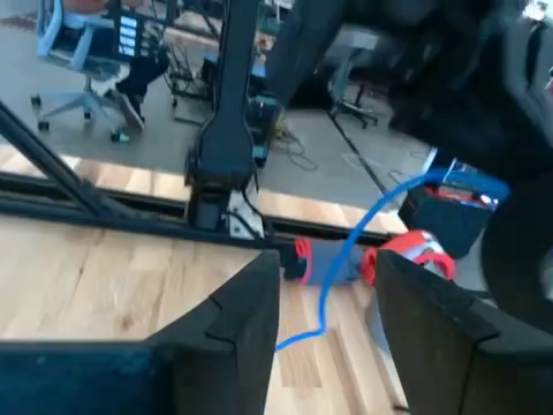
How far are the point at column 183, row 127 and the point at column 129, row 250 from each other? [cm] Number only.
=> 273.7
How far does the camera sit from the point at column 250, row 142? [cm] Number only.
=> 48.0
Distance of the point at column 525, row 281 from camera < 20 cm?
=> Yep
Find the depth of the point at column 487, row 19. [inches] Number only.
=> 5.1
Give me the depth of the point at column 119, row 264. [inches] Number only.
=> 18.1
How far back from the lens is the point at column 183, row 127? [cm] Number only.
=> 306.7
